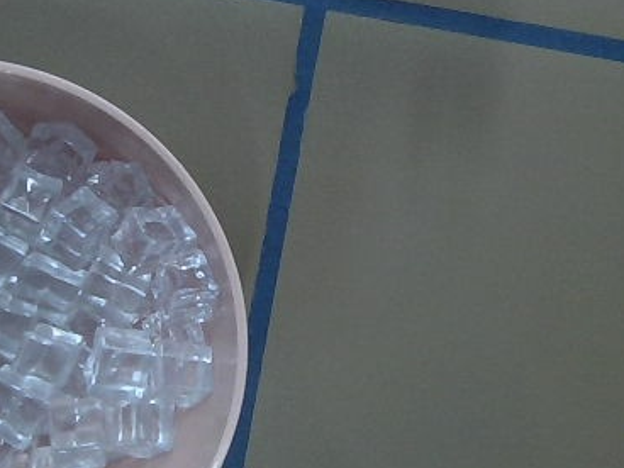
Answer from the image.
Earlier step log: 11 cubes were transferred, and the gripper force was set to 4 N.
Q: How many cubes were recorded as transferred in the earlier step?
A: The earlier step recorded that 11 cubes were transferred.
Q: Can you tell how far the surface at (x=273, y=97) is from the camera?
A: 14.4 inches
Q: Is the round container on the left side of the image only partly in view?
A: Yes, it is.
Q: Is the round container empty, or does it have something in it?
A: The round container is filled with many clear cubes.
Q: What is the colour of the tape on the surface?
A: Blue.
